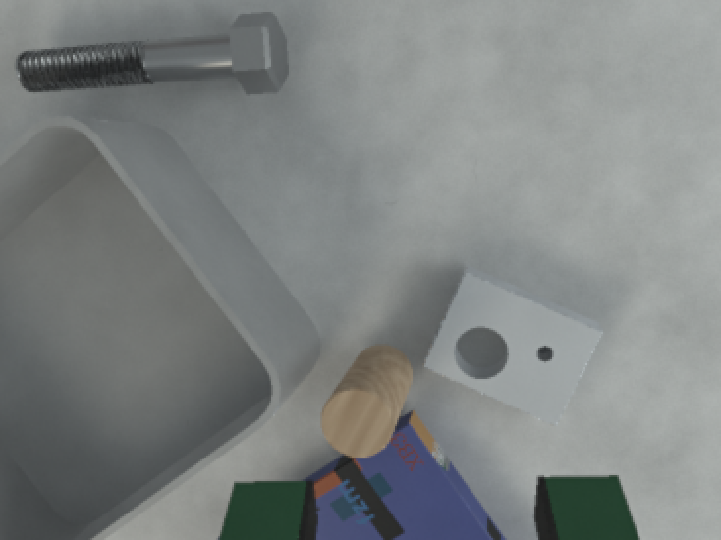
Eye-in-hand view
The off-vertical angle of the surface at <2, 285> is 90°.
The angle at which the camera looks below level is 76°.
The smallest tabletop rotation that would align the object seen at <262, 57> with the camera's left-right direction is 4°.
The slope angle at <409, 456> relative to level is 0°.
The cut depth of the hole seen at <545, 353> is 0.6 in.
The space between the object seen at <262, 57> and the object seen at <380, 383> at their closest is 5.1 in.
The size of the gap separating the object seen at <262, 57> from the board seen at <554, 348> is 4.7 in.
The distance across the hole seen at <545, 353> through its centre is 0.3 in.
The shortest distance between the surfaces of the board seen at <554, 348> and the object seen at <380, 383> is 0.3 in.
